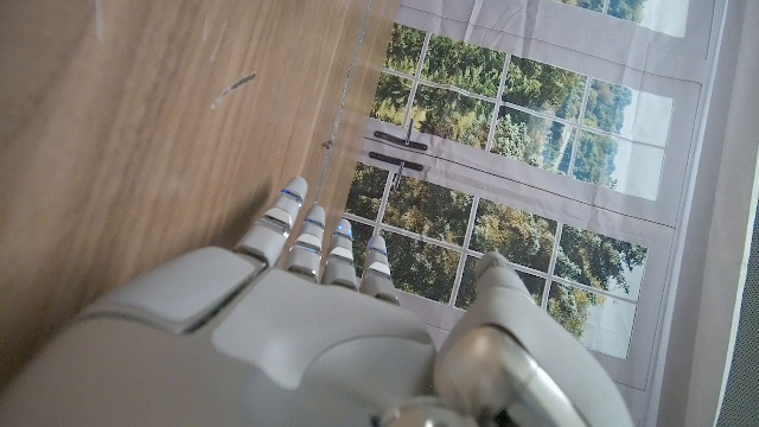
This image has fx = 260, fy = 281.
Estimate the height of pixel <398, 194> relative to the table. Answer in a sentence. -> It's 0.108 metres up.
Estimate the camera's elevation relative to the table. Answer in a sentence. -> It's 0.083 metres up.
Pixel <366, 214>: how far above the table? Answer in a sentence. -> Its height is 0.049 metres.
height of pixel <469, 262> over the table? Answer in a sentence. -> It's 0.295 metres up.
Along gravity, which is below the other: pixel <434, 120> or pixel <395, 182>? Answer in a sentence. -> Pixel <395, 182> is lower.
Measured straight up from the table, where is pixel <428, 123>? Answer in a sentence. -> Its height is 0.134 metres.
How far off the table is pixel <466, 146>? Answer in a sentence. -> It's 0.232 metres up.
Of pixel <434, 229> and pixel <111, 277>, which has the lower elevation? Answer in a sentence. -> Pixel <111, 277> is lower.
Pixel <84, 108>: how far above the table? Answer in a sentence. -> Its height is 0.000 metres.
